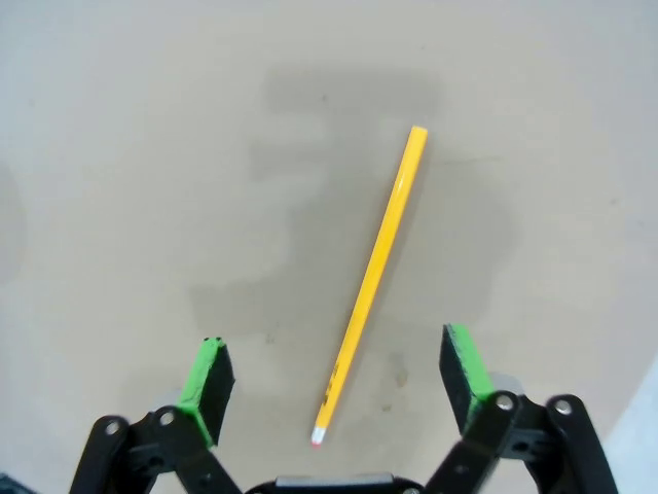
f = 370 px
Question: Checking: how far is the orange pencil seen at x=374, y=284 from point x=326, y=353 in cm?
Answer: Straight line: 4.9 cm.

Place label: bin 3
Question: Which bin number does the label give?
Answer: The label gives bin 3.

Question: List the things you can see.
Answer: pencil, gripper fingers, pale surface, shadows

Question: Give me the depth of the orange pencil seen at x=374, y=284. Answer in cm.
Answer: It's 18.0 cm away.

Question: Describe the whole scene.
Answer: A yellow pencil lies at a slant on a plain, light greyish surface, with its eraser end toward the bottom of the picture. Two black gripper fingers with green pads reach in from the bottom edge, and soft shadows fall across the surface.

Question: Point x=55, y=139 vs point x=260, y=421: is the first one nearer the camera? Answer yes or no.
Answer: Yes.

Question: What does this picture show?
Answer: It shows a yellow pencil lying on a pale surface in front of a black and green gripper.

